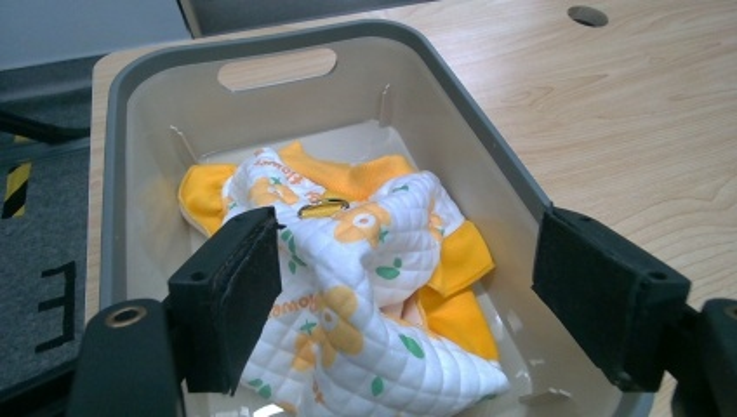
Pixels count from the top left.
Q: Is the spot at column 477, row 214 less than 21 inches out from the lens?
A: Yes
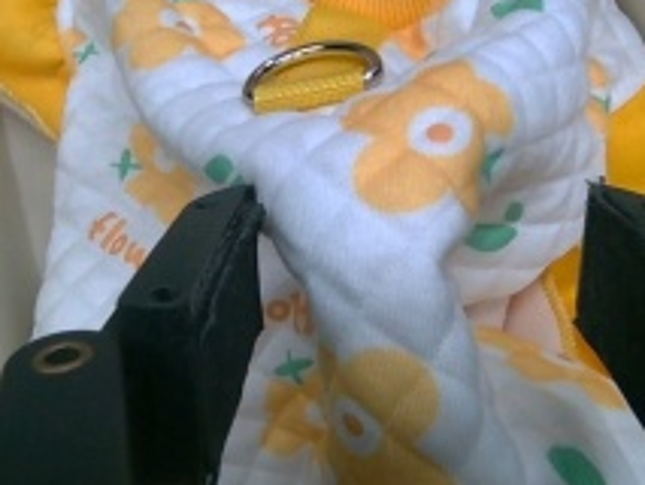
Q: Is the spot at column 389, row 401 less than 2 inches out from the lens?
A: No
